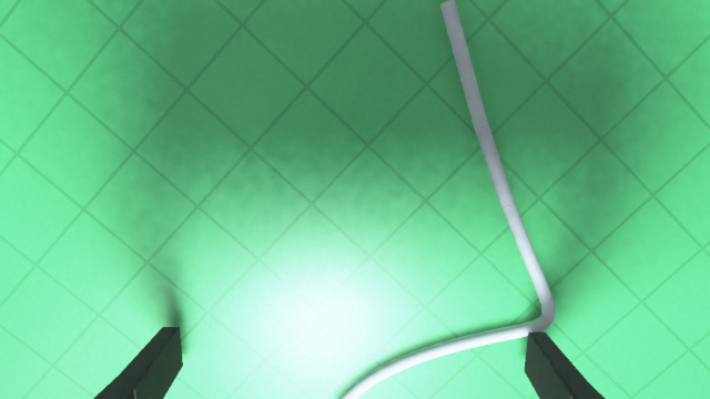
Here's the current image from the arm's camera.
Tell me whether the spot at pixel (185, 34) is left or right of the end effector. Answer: left
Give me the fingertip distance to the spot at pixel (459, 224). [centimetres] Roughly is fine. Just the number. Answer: 5
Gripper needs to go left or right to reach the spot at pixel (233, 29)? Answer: left
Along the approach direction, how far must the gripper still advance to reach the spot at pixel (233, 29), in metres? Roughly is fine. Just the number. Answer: 0.01
